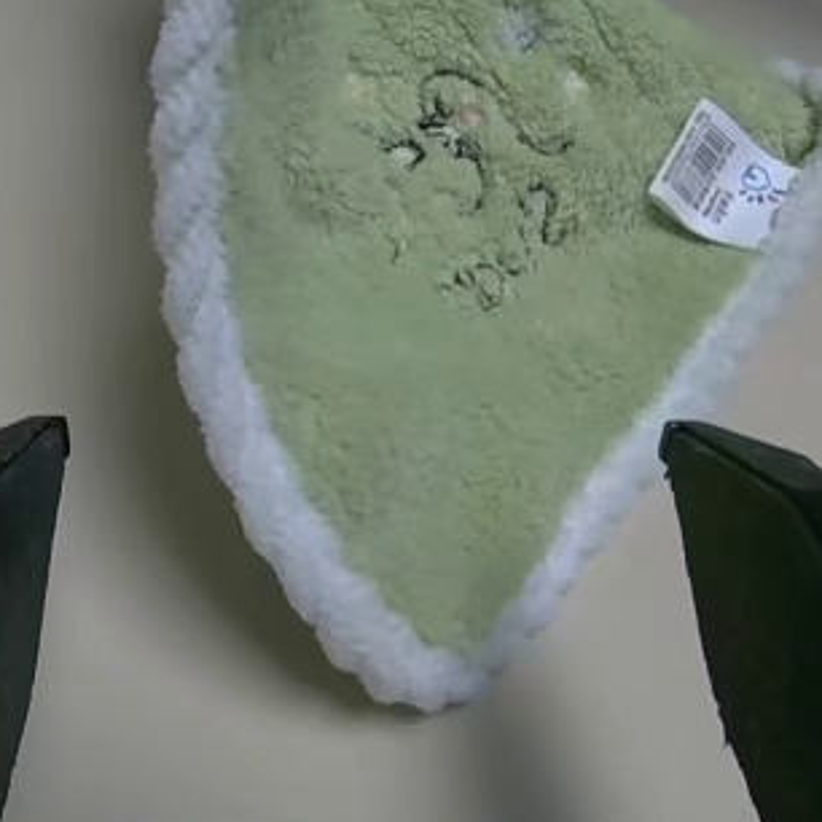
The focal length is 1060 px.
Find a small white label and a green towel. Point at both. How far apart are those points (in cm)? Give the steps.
Small white label: at (723, 186), depth ≈ 23.9 cm
Green towel: at (377, 388), depth ≈ 18.9 cm
Offset in the image plane ≈ 9.4 cm
Depth offset = 23.9 - 18.9 = 5.0 cm
Distance = sqrt(offset in the image plane^2 + depth offset^2) = sqrt(9.4^2 + 5.0^2) = 10.6 cm
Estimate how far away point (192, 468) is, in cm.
19.4
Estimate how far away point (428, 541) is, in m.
0.17
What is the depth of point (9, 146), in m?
0.26
